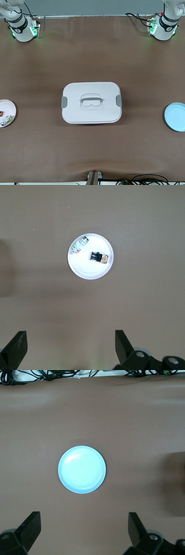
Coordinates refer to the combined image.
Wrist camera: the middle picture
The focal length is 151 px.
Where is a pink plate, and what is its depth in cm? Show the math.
Location: (87, 272)
Edge pixels: (90, 233), (90, 279)
Span in pixels = 279 - 233 = 46 px
Actual span ≈ 18.5 cm
Depth = focal length × actual span / span in pixels = 151 × 18.5 / 46 = 60.7 cm
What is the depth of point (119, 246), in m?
0.609
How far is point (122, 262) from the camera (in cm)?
62.1
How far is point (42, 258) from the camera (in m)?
0.634
